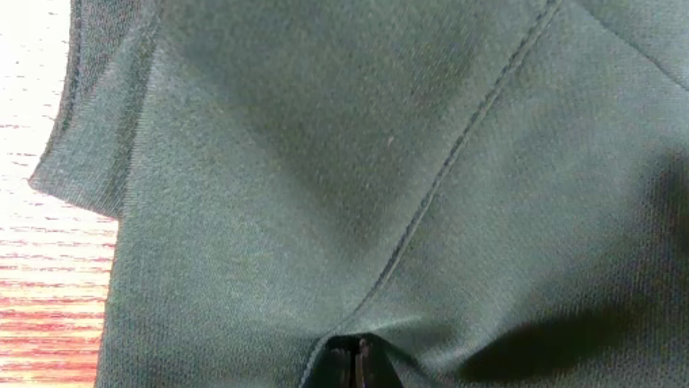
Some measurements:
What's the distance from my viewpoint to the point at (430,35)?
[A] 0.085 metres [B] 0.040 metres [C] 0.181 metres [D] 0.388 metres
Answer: A
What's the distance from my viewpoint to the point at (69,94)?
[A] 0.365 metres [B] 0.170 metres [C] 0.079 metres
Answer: C
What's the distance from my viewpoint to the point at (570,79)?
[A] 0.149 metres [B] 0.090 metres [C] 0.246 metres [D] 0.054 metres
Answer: B
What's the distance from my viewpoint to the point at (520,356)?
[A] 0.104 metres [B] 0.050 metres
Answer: A
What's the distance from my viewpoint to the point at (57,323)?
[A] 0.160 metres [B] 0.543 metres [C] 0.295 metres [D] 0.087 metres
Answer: D
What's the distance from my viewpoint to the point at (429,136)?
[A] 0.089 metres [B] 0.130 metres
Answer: A
